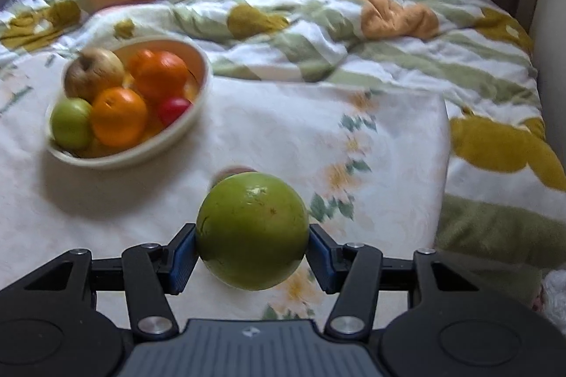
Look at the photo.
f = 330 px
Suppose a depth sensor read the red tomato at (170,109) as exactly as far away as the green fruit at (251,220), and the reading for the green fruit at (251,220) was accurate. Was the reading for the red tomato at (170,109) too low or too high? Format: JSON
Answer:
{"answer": "too low"}
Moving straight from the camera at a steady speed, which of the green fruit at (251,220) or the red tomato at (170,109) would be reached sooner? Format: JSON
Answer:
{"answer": "the green fruit"}
